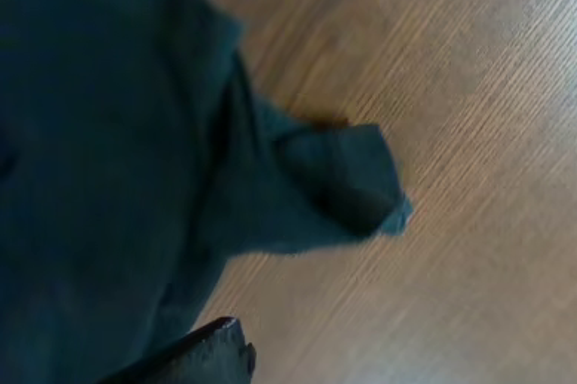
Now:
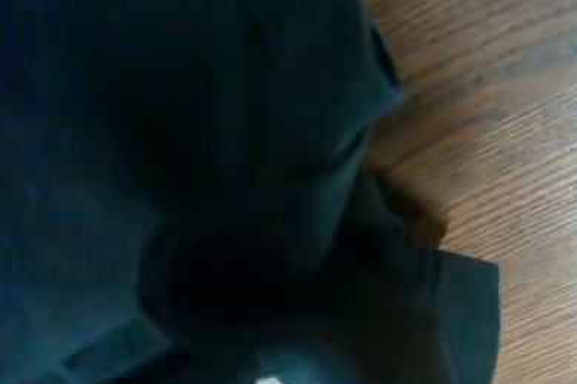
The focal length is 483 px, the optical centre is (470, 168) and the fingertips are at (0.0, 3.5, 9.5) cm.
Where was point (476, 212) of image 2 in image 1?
[359, 106]
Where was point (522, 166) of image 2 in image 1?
[368, 64]
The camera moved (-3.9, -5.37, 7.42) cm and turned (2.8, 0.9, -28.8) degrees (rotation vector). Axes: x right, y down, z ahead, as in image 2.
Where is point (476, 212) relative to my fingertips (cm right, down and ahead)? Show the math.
In image 1: (359, 106)
Lens distortion: small
Corrected for the turn = (359, 106) rotated by (-2.8, -0.9, 28.8) degrees = (390, 81)
Disparity in y = 81 - 212 = -131 px
Pixels from centre = 81 - 168 = -87 px
Depth = (focal length * move down - pixels from centre * move ahead) / disparity = (483 * (-5.37) - (-87) * 7.42) / (-131) = (-2593.71 - (-645.54)) / (-131) = -1948.17 / (-131) = 14.9 cm
Right of the camera = (x - centre x) * depth / focal length = (476 - 470) * 14.9 / 483 = 0.2 cm
Down from the camera = (y - centre y) * depth / focal length = (212 - 168) * 14.9 / 483 = 1.4 cm
From the fingertips = (right, down, depth) - fingertips = (0.2, 1.4, 14.9) - (0.0, 3.5, 9.5) = (0.2, -2.1, 5.4) cm
Between the fingers? no
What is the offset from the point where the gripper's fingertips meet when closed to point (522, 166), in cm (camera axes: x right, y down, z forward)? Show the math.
In image 1: (368, 64)
Lens distortion: small
Corrected for the turn = (368, 64) rotated by (-2.8, -0.9, 28.8) degrees = (418, 50)
Disparity in y = 50 - 166 = -116 px
Pixels from centre = 50 - 168 = -118 px
Depth = (focal length * move down - pixels from centre * move ahead) / disparity = (483 * (-5.37) - (-118) * 7.42) / (-116) = (-2593.71 - (-875.56)) / (-116) = -1718.15 / (-116) = 14.8 cm
Right of the camera = (x - centre x) * depth / focal length = (522 - 470) * 14.8 / 483 = 1.6 cm
Down from the camera = (y - centre y) * depth / focal length = (166 - 168) * 14.8 / 483 = -0.1 cm
From the fingertips = (right, down, depth) - fingertips = (1.6, -0.1, 14.8) - (0.0, 3.5, 9.5) = (1.6, -3.6, 5.3) cm
Between the fingers? no
